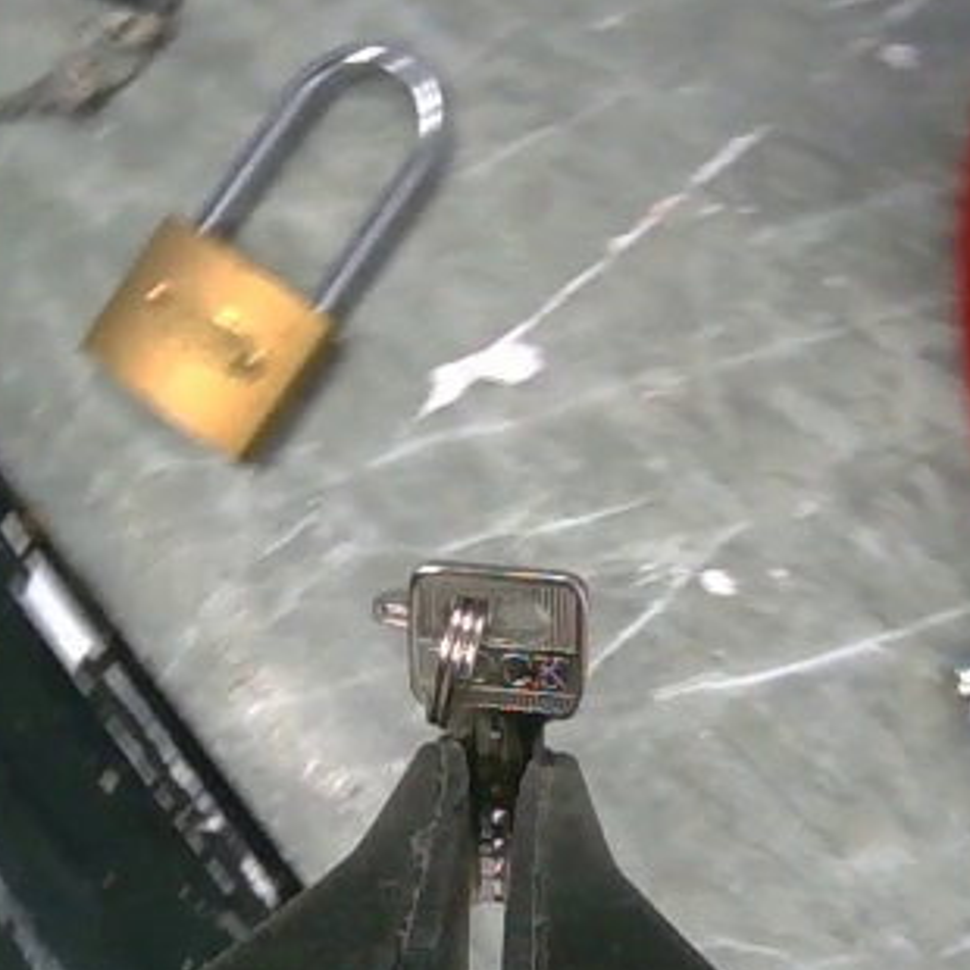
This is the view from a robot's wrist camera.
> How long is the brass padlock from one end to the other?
0.117 m
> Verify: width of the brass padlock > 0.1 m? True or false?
false
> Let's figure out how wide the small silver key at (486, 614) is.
0.019 m
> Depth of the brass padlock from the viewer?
0.357 m
